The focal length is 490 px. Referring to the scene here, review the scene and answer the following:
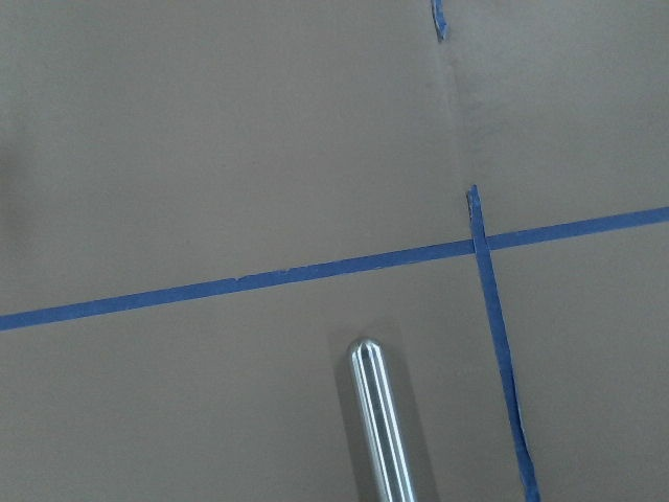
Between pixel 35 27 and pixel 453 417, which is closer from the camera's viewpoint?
pixel 453 417

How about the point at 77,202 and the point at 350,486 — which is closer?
the point at 350,486

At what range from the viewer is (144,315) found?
12.86 inches

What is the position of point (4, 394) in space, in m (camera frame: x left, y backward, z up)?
(0.220, -0.322, -0.094)

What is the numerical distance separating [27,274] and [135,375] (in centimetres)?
10.2

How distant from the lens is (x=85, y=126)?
34.0 centimetres

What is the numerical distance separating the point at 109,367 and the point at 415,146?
255mm

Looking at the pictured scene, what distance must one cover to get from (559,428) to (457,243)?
0.452 ft

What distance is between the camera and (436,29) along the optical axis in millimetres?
345

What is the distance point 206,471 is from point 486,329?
0.21 metres

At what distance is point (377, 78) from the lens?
0.34 meters

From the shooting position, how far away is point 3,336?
12.82 inches

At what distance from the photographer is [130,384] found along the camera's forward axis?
322 millimetres

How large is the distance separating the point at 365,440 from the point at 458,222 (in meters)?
0.16

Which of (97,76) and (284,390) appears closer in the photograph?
(284,390)

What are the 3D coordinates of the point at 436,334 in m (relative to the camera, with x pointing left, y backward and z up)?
(-0.068, -0.324, -0.054)

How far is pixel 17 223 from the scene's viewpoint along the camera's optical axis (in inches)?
13.11

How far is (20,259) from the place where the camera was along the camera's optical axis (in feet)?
1.08

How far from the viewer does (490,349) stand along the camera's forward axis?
1.061ft

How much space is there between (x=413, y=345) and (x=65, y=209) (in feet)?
0.84

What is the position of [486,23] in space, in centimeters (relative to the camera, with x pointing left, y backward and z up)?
(-10.8, -34.5, 16.4)
